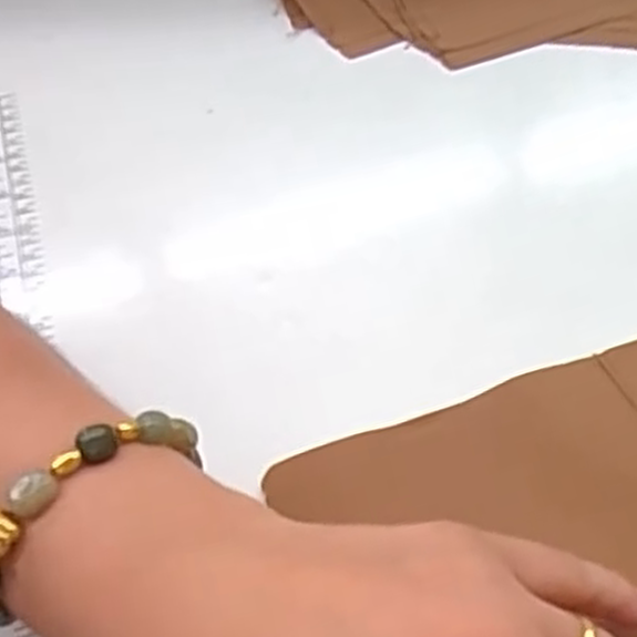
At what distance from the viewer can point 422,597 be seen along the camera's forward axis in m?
0.20

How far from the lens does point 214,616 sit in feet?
0.67

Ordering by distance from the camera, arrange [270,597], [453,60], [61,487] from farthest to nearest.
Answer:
[453,60] > [61,487] > [270,597]

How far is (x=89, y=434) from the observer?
0.23m

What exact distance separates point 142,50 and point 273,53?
0.07 m

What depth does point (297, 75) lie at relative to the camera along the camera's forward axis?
1.445 ft

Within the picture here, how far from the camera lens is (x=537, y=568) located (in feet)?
0.72

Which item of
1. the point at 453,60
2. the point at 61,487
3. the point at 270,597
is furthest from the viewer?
the point at 453,60

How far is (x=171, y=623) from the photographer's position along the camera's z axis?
205 mm

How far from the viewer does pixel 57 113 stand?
1.461ft

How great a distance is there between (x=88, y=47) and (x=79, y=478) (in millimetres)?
312

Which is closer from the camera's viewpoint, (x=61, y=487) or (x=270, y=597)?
(x=270, y=597)

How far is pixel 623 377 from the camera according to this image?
31.1cm

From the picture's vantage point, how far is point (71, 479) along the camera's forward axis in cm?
22.7

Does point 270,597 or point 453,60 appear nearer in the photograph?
point 270,597

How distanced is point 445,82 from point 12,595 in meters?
0.32

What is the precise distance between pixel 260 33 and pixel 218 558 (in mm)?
332

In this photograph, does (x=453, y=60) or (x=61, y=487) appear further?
(x=453, y=60)

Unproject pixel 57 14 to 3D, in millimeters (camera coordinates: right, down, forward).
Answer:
(-140, -167, 492)

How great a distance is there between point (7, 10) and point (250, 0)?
0.13 m

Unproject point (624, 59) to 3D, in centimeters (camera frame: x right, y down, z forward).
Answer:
(16.6, -14.2, 44.1)

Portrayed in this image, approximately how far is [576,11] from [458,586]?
371mm

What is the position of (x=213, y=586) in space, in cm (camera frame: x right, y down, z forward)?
(-2.4, 6.3, 20.7)
